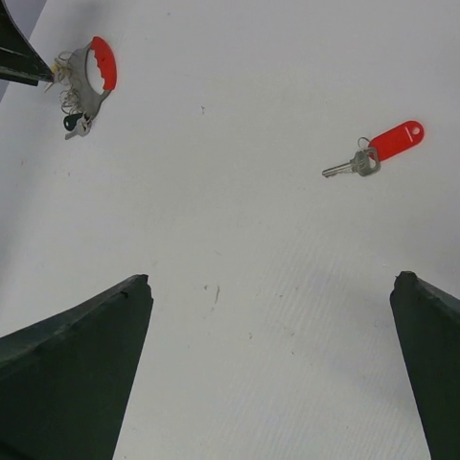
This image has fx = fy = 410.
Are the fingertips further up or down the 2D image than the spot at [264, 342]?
The fingertips are further up in the 2D image.
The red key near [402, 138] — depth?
Somewhere near 35.1 centimetres.
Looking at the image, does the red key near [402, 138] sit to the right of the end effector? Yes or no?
Yes.
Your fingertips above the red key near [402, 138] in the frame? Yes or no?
No.
